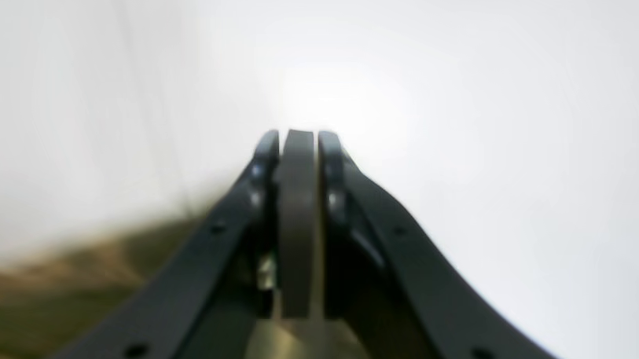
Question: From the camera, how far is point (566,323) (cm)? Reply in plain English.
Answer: Point (566,323) is at a depth of 17 cm.

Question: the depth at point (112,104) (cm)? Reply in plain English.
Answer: Looking through the camera, point (112,104) is about 19 cm away.

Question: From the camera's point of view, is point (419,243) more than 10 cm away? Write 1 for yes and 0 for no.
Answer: 0

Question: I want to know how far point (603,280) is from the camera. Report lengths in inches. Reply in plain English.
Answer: Point (603,280) has a depth from the camera of 7 in.

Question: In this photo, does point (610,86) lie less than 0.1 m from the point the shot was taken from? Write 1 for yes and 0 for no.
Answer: 0

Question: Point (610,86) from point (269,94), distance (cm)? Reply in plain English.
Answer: Taking depth into account, point (610,86) and point (269,94) are 14 cm apart.

